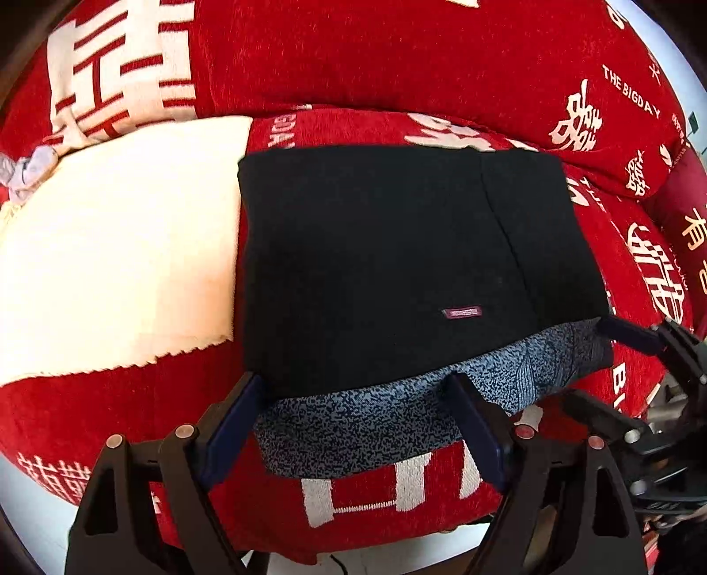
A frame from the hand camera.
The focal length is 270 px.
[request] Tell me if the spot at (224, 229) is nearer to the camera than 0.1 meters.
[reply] No.
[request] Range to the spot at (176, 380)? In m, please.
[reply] 0.171 meters.
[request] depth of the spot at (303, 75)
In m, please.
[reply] 0.307 meters.
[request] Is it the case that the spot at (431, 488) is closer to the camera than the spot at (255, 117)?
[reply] Yes.
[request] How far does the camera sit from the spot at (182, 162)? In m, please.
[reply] 0.268 meters.
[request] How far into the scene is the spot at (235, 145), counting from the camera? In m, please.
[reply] 0.293 meters.
